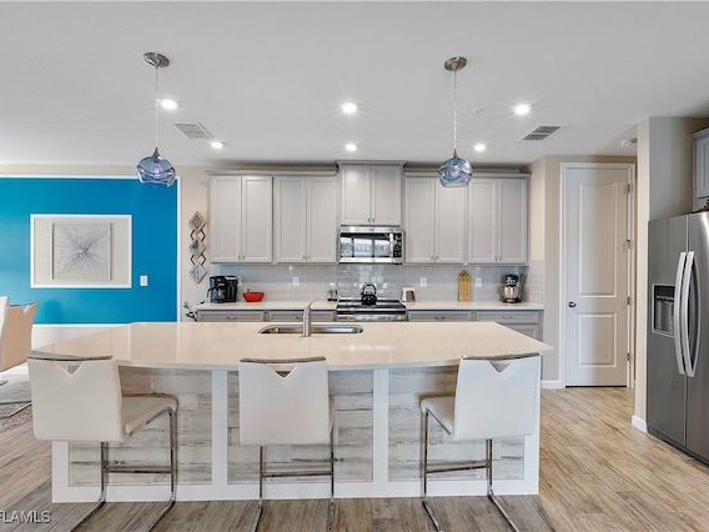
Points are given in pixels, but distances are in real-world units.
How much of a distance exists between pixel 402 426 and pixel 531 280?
3.09 metres

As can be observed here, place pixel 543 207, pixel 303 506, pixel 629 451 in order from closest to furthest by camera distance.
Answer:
1. pixel 303 506
2. pixel 629 451
3. pixel 543 207

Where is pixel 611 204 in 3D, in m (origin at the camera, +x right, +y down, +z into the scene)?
(2.90, -0.70, 4.45)

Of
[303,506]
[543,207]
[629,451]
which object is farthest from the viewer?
[543,207]

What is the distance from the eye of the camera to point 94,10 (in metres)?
1.98

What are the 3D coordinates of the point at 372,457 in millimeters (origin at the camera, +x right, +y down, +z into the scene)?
(111, 1154, 2414)

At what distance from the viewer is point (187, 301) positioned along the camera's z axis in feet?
16.9

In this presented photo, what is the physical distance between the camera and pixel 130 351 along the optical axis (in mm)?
2247

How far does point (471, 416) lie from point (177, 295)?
427 centimetres

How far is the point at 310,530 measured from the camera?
6.98ft

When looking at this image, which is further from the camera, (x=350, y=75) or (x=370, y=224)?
(x=370, y=224)

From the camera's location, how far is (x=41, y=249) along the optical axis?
5.14 metres

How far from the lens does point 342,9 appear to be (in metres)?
1.93

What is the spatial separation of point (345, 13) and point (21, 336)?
4393mm

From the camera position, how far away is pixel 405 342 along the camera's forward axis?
2.46 m

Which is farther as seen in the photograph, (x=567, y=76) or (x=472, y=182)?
(x=472, y=182)

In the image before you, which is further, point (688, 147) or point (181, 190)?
point (181, 190)

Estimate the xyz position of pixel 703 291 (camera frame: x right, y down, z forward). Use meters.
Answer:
(2.37, 0.17, 2.67)

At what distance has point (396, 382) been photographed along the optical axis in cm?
244

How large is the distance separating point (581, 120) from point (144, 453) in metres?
4.07

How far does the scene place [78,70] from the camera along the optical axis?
2.59 m

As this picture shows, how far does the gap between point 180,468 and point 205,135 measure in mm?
2879

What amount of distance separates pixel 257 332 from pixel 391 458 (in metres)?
1.20
